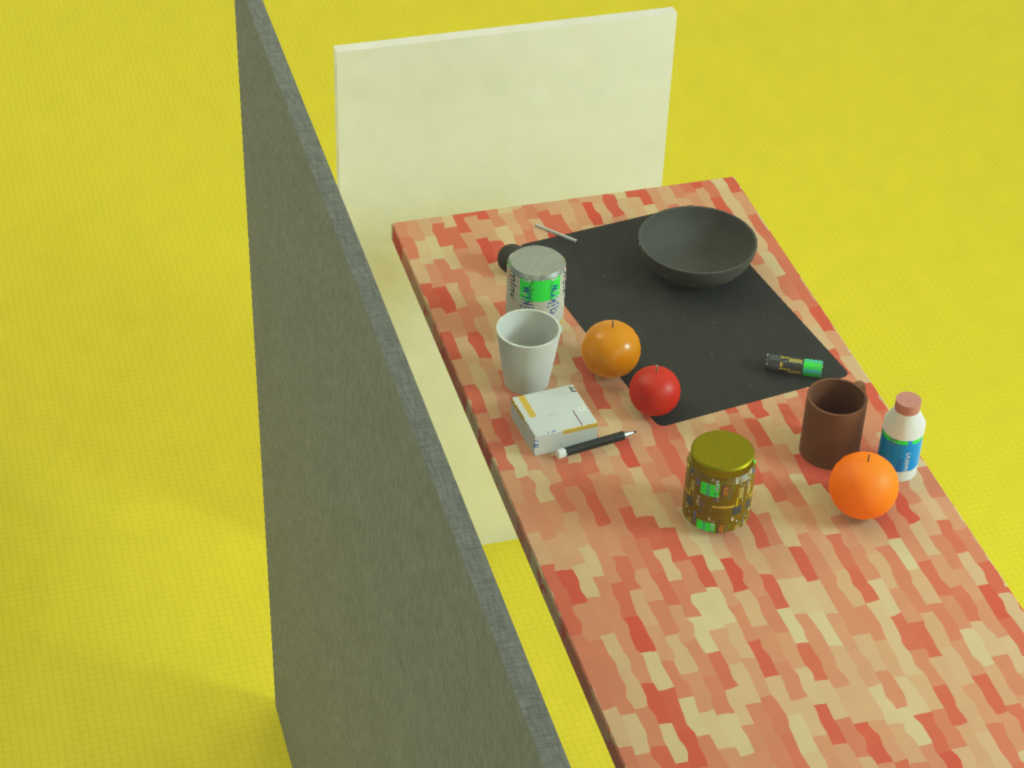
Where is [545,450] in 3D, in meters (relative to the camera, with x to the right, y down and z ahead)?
(0.040, 0.080, 2.512)

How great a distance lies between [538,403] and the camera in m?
2.541

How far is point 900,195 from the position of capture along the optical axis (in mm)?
4671

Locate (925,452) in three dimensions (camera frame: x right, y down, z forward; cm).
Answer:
(78.4, 13.0, 397.9)

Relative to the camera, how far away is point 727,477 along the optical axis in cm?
235.9

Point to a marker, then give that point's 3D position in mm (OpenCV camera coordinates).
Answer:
[593,444], at (98, 73, 2517)

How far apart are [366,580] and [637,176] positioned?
3.997ft

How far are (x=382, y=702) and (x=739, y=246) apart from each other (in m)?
0.862

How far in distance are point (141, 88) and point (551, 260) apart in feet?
8.291

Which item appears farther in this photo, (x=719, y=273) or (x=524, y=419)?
(x=719, y=273)

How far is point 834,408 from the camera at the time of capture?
2.537 metres

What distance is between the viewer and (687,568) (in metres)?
2.367

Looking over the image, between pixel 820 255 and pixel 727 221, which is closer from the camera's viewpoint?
pixel 727 221

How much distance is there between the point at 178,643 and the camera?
3.529 metres

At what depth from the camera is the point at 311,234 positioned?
231.1 cm

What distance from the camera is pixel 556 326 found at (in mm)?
2583

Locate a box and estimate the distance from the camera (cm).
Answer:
(553, 419), 251.8 cm

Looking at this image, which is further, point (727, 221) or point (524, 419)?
point (727, 221)

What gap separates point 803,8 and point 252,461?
7.160 ft
